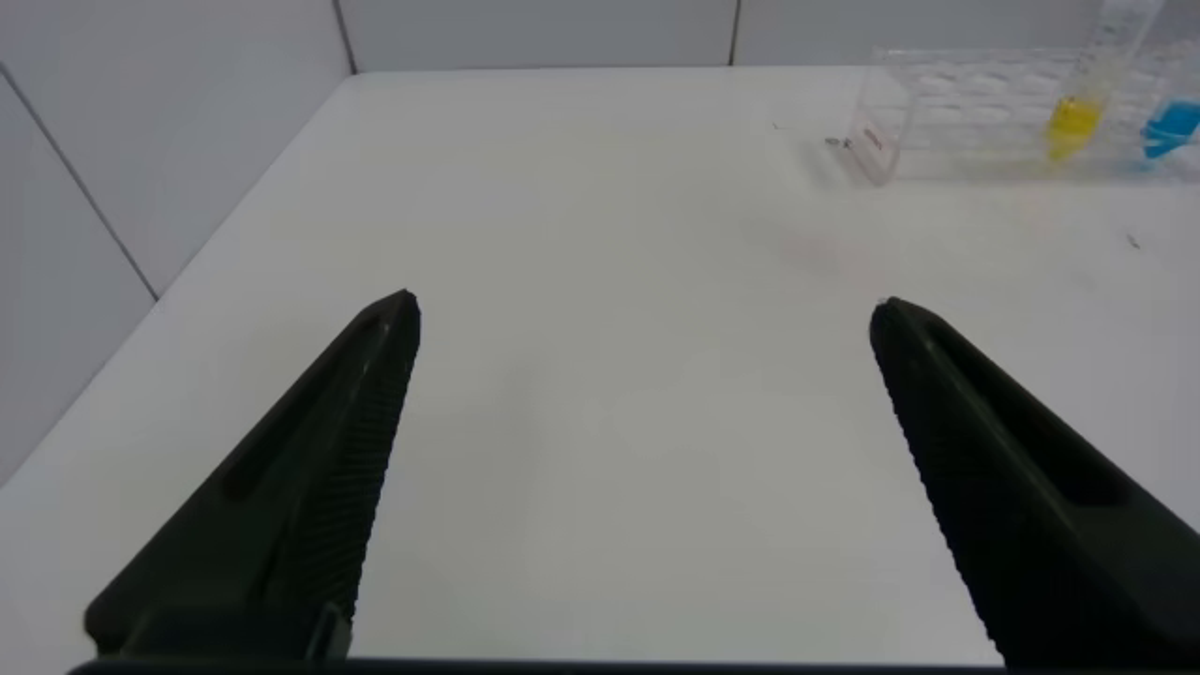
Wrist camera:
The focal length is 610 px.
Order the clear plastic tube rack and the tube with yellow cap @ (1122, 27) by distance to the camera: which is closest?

Looking at the clear plastic tube rack and the tube with yellow cap @ (1122, 27), what sits nearer the lens is the tube with yellow cap.

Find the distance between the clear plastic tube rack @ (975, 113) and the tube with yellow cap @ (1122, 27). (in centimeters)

The clear plastic tube rack @ (975, 113) and the tube with yellow cap @ (1122, 27) sit about 9.3cm from each other.

